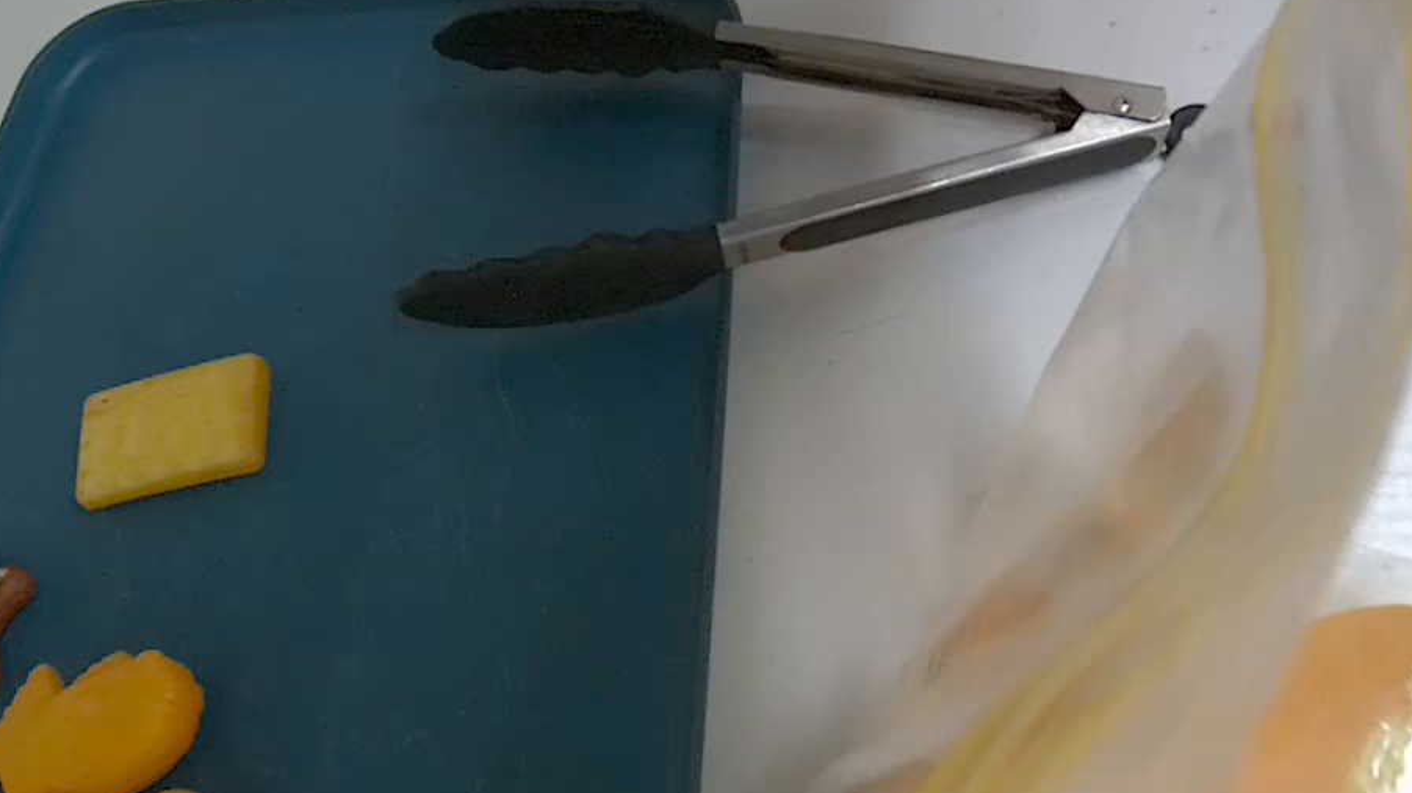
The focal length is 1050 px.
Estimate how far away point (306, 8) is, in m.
0.383
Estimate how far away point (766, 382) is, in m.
0.310
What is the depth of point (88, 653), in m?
0.294
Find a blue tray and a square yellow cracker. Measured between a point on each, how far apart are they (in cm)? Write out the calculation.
Blue tray: at (428, 602), depth ~ 28.9 cm
Square yellow cracker: at (168, 434), depth ~ 30.8 cm
Offset in the image plane ~ 9.4 cm
Depth offset = 30.8 - 28.9 = 1.9 cm
Distance = sqrt(offset in the image plane**2 + depth offset**2) = sqrt(9.4**2 + 1.9**2) = 9.6 cm
